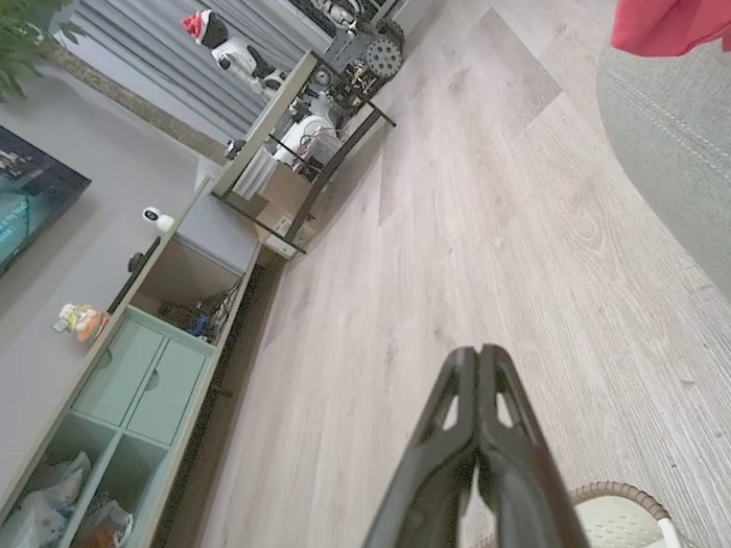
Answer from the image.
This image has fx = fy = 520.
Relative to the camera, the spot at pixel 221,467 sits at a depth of 1.82 m.
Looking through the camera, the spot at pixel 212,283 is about 2.40 m away.
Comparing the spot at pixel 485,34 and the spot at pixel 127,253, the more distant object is the spot at pixel 127,253.
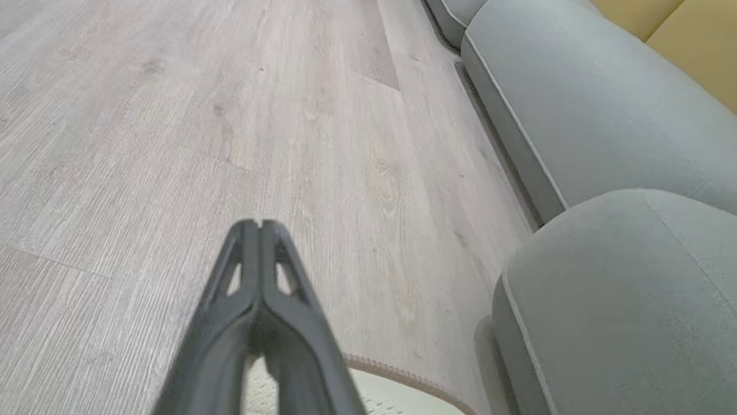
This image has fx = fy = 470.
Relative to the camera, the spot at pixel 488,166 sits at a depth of 1.31 m.
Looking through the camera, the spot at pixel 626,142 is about 1.01 m away.
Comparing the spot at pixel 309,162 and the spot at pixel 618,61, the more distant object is the spot at pixel 618,61.
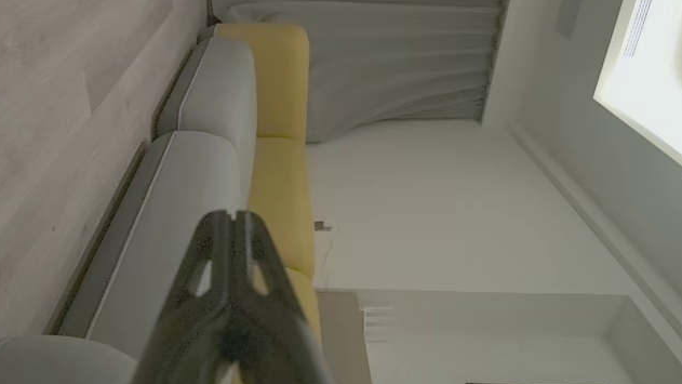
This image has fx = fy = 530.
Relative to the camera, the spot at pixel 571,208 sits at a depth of 3.47 m.
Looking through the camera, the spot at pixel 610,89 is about 3.43 m away.
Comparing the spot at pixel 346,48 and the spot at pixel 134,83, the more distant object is the spot at pixel 346,48.
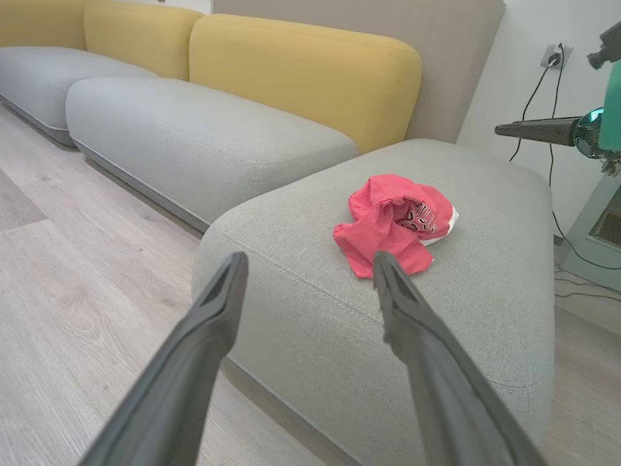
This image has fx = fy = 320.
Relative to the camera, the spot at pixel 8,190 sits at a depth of 1.12 m.
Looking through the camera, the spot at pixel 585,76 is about 1.09 m away.
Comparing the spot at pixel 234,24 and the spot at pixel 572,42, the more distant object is the spot at pixel 234,24.
